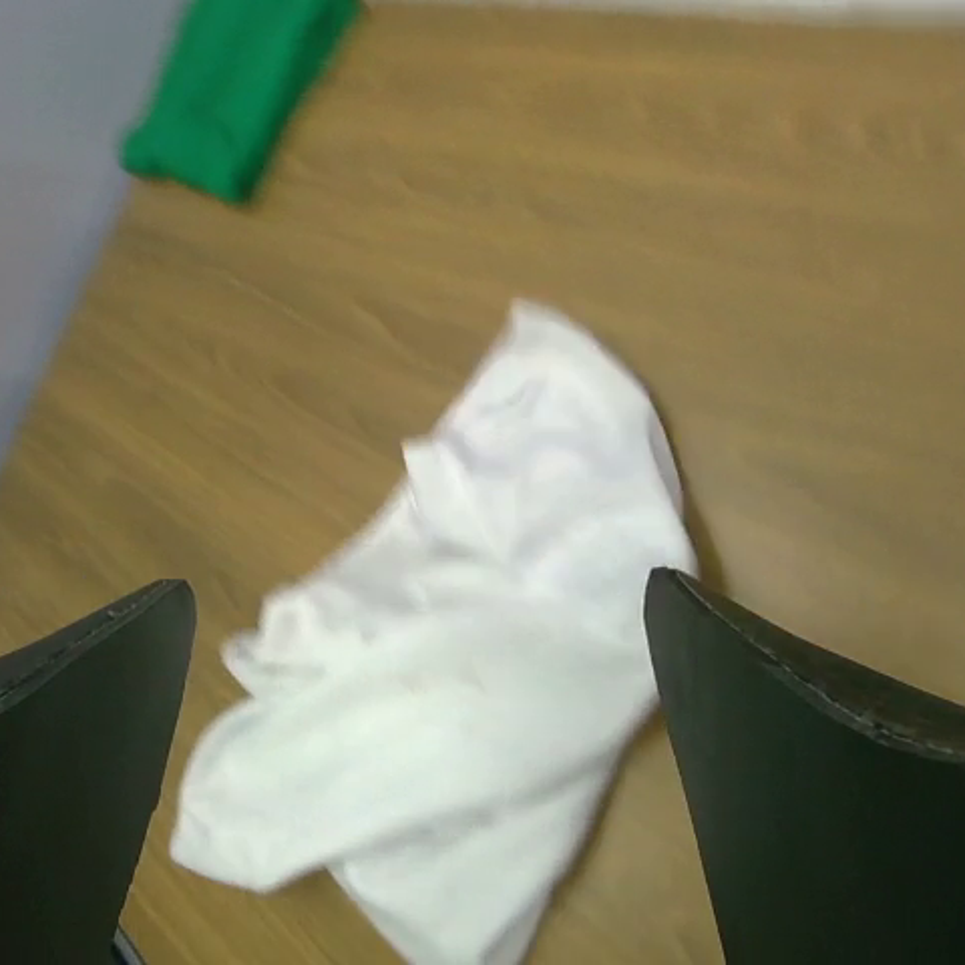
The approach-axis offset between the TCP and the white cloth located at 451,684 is 0.13 m.
